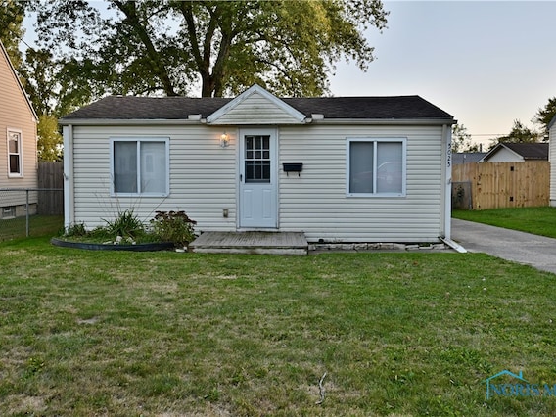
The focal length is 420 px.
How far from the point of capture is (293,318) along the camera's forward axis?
3.93 meters

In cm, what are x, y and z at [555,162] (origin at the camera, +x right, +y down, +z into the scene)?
(1099, -184, 1668)

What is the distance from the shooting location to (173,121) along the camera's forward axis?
8.91m

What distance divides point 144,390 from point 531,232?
1096 cm

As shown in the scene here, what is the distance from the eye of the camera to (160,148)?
30.1 ft

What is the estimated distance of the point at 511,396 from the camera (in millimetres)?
2513

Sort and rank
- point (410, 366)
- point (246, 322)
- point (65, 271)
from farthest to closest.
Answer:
point (65, 271)
point (246, 322)
point (410, 366)

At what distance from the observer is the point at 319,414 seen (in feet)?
7.66

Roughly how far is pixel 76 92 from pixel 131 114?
11.0 m

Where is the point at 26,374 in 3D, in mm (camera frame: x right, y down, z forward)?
(-1642, 1084, 2746)

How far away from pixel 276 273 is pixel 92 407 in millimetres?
3742

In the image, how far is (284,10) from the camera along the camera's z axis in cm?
1550

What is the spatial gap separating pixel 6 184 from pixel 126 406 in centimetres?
1391

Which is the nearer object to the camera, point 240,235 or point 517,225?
point 240,235

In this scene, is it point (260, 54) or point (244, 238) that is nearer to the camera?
point (244, 238)

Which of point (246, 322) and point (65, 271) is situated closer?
point (246, 322)

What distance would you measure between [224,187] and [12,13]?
56.1 ft

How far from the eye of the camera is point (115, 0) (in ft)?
59.7

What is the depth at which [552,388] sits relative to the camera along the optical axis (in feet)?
8.57

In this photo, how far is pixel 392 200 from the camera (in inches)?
352

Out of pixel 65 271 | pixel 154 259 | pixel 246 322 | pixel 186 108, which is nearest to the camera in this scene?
pixel 246 322

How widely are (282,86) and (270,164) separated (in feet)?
38.4

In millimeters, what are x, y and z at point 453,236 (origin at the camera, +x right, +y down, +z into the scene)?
(4294, 681, 10292)
